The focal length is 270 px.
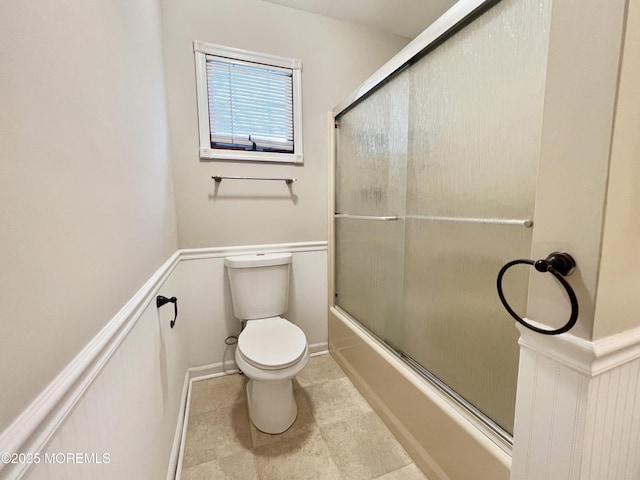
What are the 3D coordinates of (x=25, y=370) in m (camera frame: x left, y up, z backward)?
(0.35, -0.15, -0.32)

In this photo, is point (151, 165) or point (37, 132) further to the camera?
point (151, 165)

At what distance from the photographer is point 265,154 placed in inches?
69.1

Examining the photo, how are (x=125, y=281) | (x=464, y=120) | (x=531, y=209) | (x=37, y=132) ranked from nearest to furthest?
(x=37, y=132) → (x=125, y=281) → (x=531, y=209) → (x=464, y=120)

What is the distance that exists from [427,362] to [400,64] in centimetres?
136

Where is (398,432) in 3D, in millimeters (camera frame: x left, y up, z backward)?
(-368, -902, -1277)

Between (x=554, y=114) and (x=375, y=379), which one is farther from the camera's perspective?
(x=375, y=379)

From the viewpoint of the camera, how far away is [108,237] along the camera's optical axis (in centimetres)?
60

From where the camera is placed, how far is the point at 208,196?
66.5 inches

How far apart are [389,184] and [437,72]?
1.72ft

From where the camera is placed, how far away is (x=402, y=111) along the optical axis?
4.33ft

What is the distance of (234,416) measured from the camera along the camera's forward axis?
1450mm

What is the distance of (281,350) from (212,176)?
1103mm

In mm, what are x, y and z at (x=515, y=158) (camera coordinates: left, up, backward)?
(-613, 256, -855)

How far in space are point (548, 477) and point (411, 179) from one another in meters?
1.06

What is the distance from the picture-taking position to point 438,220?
1145 mm

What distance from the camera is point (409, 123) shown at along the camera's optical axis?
1.27 metres

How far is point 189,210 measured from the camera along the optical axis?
1657mm

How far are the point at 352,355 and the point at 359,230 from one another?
0.79m

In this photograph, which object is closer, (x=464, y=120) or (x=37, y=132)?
(x=37, y=132)

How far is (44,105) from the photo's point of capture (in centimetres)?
40

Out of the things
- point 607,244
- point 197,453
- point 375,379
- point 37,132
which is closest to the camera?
point 37,132

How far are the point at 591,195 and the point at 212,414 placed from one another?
1766 mm
